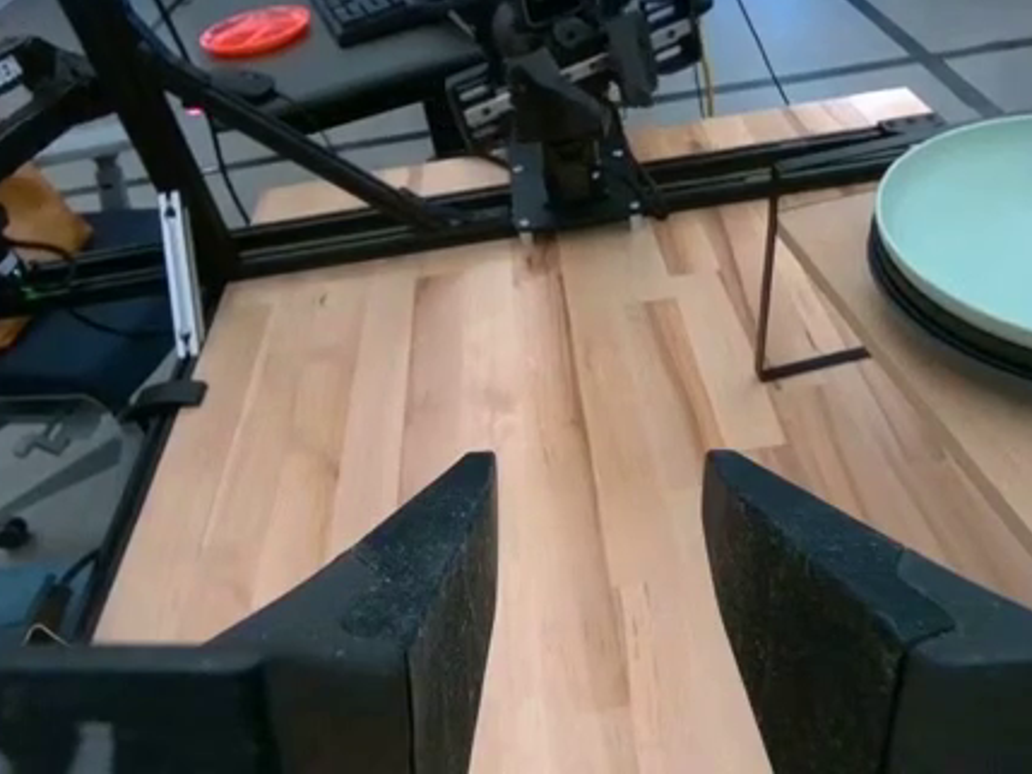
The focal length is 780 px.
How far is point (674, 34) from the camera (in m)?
0.557
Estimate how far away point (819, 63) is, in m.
2.808
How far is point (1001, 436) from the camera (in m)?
0.336
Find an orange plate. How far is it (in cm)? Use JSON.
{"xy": [256, 32], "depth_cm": 112.0}
